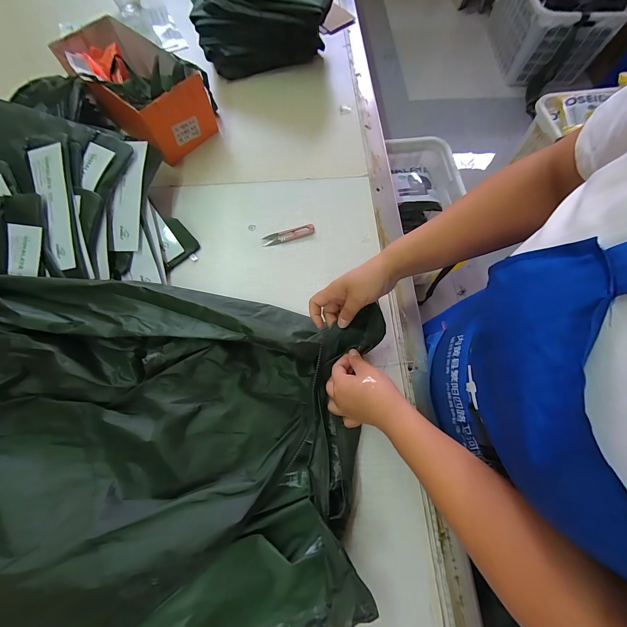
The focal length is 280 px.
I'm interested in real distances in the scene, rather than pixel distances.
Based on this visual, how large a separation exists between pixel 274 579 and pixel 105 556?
204mm

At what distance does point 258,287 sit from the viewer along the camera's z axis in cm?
51.1

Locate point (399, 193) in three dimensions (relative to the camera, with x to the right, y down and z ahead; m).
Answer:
(0.387, -0.541, 1.280)

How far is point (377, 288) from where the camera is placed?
0.375 metres

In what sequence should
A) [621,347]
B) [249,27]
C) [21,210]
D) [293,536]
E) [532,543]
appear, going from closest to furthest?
1. [621,347]
2. [532,543]
3. [293,536]
4. [21,210]
5. [249,27]

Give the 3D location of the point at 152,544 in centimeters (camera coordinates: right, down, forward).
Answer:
(-19.4, 27.8, 34.0)

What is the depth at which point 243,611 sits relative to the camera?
0.352m

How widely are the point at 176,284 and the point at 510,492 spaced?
0.539m

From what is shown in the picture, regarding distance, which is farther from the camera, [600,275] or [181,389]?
[181,389]

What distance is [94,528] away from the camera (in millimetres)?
351

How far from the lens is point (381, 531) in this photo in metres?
0.390

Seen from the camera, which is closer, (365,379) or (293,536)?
(365,379)

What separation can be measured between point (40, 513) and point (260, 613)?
31.5 cm

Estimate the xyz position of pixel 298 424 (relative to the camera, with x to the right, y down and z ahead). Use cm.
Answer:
(-2.1, 16.2, 41.2)

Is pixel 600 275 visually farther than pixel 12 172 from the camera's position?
No

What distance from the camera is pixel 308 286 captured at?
0.514 meters

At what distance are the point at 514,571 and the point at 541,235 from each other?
0.247 meters

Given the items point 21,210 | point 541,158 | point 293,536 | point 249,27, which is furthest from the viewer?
point 249,27

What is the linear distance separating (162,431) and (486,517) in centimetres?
37.7

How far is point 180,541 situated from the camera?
0.341 m

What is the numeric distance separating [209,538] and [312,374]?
0.234 metres

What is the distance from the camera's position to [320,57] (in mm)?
769

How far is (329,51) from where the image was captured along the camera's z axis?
0.775 m
